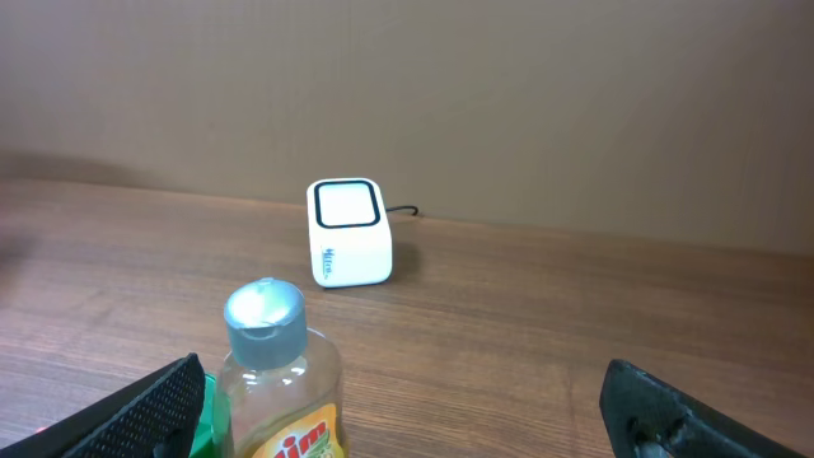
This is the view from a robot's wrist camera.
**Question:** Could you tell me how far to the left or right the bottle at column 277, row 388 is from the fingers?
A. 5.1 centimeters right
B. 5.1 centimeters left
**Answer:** B

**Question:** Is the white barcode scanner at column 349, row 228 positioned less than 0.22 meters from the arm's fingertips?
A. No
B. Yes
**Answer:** A

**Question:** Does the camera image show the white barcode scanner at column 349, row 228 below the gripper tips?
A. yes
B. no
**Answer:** B

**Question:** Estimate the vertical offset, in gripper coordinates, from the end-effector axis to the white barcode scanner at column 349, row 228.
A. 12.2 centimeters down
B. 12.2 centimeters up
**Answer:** A

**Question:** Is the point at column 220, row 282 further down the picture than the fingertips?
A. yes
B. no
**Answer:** B

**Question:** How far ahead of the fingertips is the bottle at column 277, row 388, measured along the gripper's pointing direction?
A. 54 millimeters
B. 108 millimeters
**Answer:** A

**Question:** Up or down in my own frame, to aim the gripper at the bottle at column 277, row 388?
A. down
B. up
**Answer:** A

